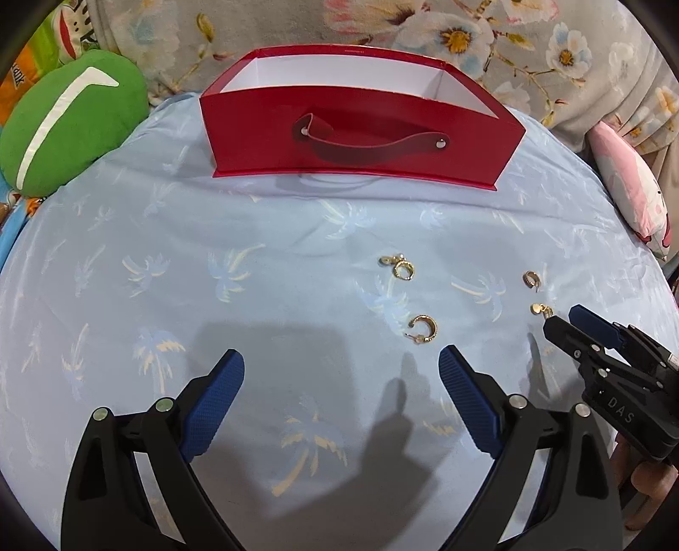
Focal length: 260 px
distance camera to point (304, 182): 23.4 centimeters
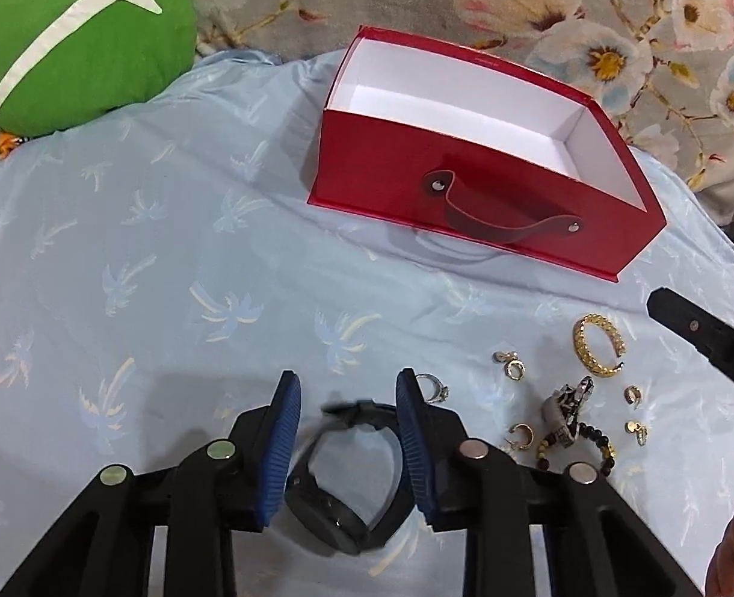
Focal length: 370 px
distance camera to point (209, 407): 18.6 centimeters
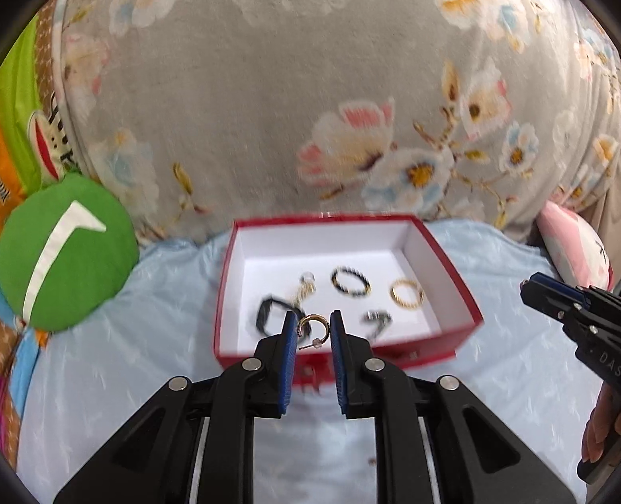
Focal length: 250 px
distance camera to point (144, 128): 31.1 centimeters
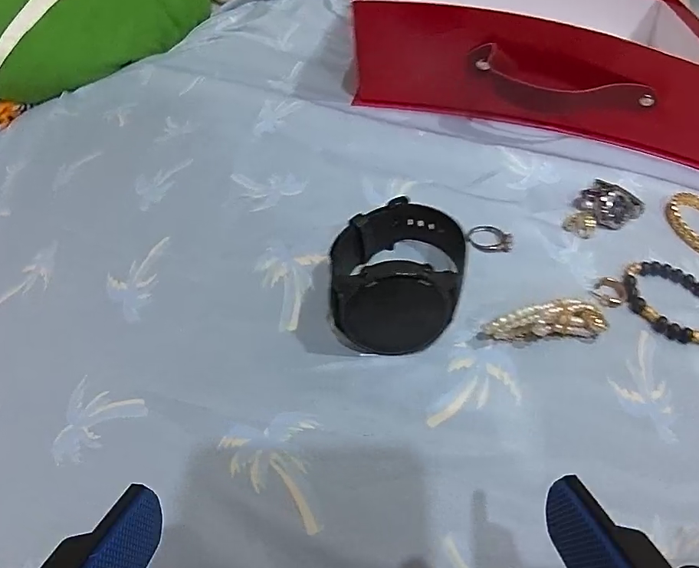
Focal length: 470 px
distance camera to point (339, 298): 19.0 centimeters
